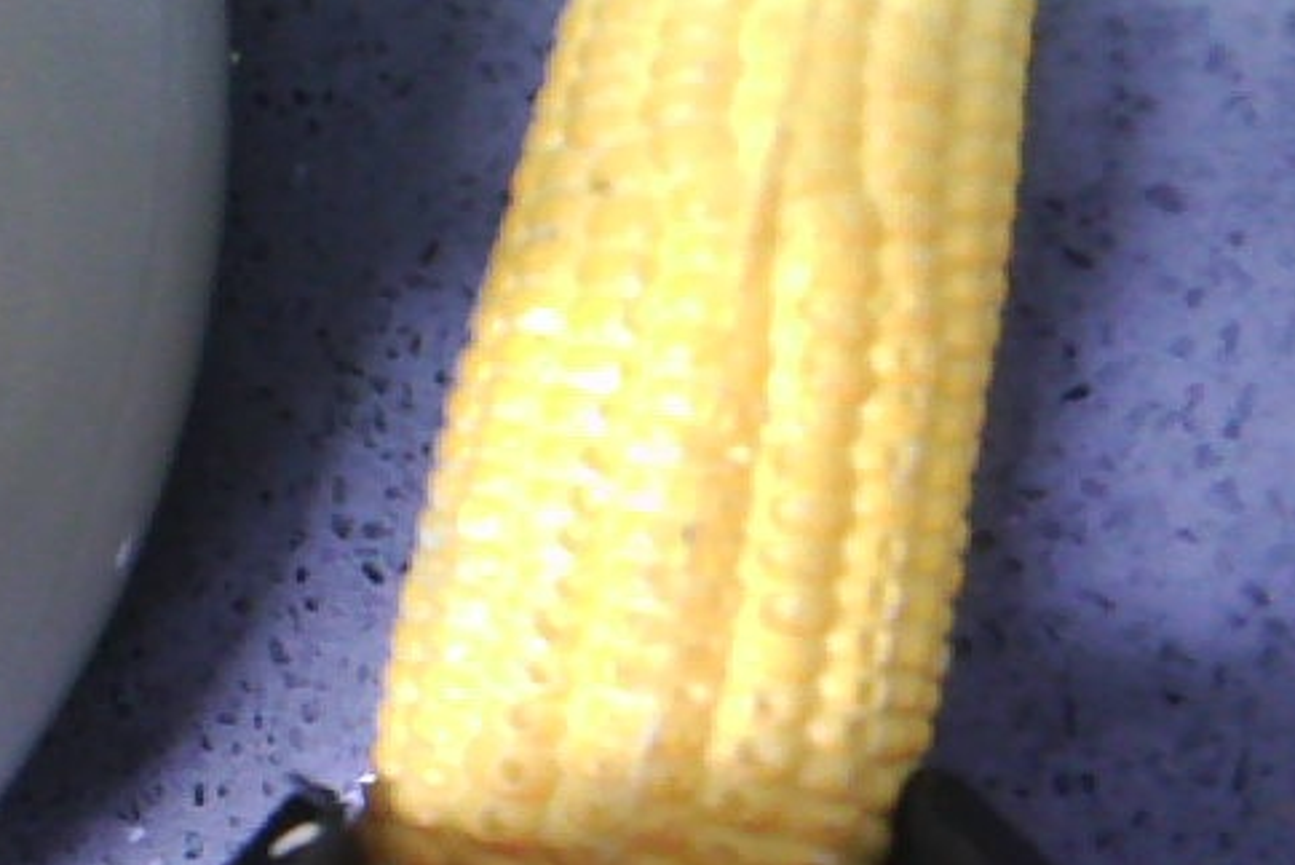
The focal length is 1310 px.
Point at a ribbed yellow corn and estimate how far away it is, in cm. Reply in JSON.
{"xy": [667, 668], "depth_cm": 9.8}
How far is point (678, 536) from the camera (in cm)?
9.8
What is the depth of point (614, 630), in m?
0.10
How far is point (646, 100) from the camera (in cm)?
10.3
